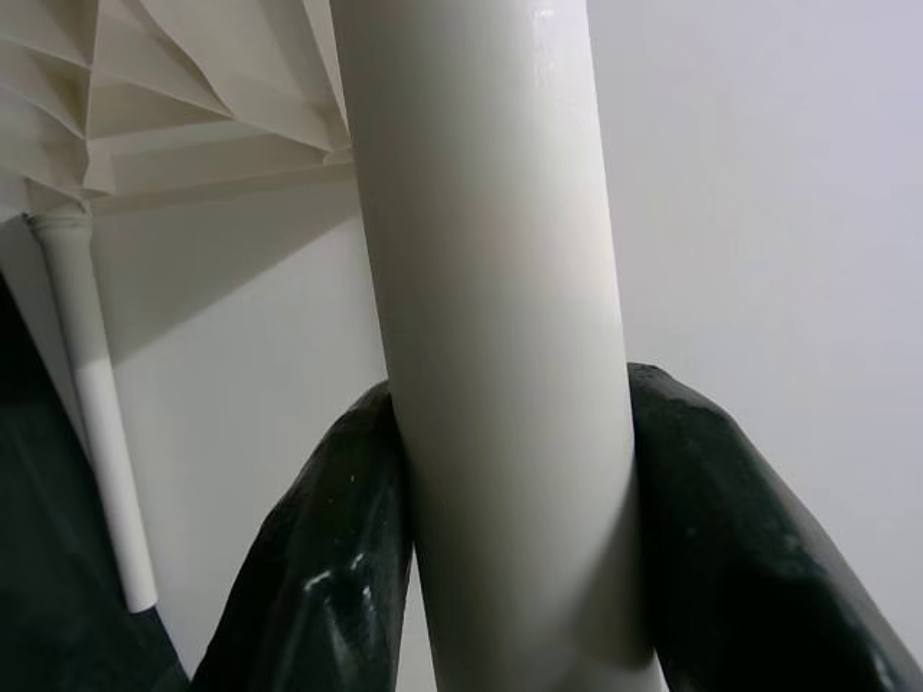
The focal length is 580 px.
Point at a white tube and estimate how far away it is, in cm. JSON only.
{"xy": [472, 92], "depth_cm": 6.5}
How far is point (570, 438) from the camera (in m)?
0.068
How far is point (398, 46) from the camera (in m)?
0.067
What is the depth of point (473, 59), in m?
0.065
